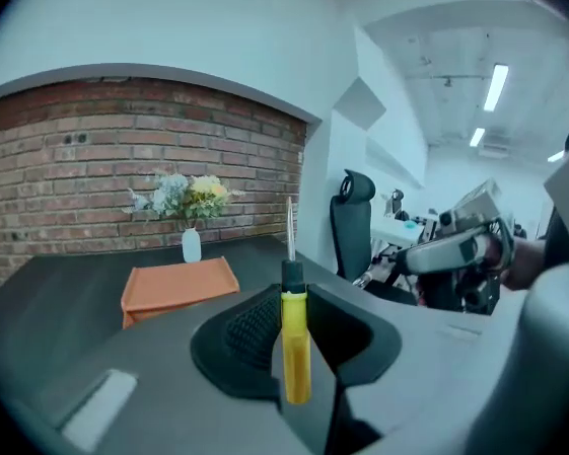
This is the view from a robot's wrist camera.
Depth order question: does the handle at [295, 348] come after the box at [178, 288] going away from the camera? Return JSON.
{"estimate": false}
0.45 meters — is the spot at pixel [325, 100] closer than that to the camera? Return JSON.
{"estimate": false}
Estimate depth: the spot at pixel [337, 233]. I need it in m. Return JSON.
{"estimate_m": 0.648}
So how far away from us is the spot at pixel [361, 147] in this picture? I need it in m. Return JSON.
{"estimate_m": 0.863}
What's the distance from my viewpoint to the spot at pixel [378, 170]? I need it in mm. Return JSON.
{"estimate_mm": 1535}
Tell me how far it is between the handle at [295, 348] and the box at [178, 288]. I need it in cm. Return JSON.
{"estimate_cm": 30.4}
